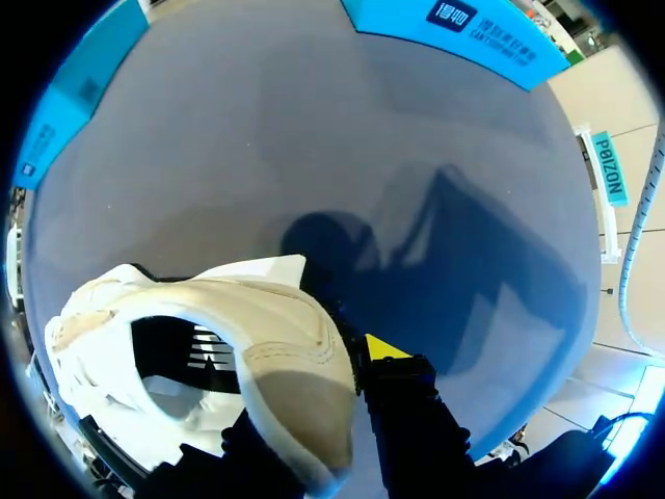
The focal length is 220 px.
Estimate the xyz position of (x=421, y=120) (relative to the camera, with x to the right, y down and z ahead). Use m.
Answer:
(0.070, -0.128, 0.169)

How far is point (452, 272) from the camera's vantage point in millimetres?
171

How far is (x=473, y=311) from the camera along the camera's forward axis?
17.6cm

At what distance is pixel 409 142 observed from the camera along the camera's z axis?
0.166m

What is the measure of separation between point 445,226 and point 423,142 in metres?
0.077

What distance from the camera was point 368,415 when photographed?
6.13 inches

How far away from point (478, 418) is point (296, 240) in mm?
299

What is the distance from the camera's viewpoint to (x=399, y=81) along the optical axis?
0.166m

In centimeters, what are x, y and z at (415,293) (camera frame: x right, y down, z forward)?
(5.3, 3.0, 16.4)

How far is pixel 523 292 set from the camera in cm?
19.2

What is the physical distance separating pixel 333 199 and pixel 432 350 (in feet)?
0.493

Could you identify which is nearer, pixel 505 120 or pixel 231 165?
pixel 231 165

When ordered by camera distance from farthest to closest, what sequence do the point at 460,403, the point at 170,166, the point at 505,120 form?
the point at 505,120 → the point at 460,403 → the point at 170,166

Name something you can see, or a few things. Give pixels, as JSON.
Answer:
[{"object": "shoe", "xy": [282, 355]}]

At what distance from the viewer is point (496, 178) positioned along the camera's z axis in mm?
185

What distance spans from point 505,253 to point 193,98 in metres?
0.351

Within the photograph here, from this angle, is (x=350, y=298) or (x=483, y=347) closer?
(x=350, y=298)

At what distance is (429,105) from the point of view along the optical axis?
0.172 meters
